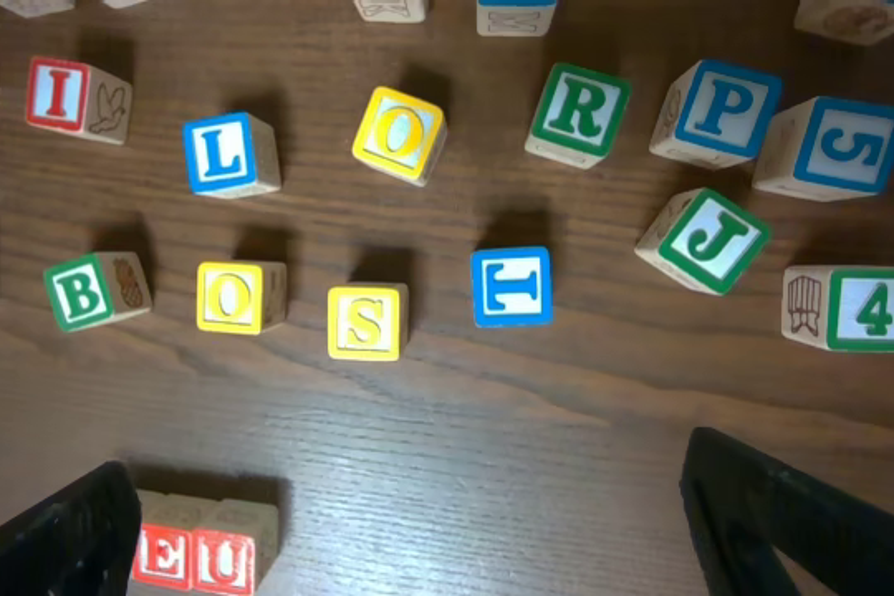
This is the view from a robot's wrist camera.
> Which side edge of the image does the yellow cube near (x=403, y=131) fail to be nearer to than the wooden block near (x=833, y=139), left or right?
A: right
B: left
A: right
> To line the wooden block near (x=833, y=139) up horizontally with the yellow cube near (x=403, y=131) in the image, which way should it slide, left or right?
A: left
B: right
A: left
